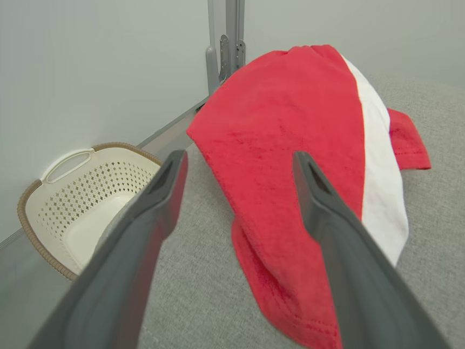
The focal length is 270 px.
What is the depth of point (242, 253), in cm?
19.0
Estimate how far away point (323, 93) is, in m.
0.214
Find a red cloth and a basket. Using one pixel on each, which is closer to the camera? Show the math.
Red cloth: pixel (283, 109), depth ≈ 21.0 cm
Basket: pixel (71, 202), depth ≈ 59.0 cm
Depths: 21.0 < 59.0
Answer: red cloth
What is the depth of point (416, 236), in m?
0.192
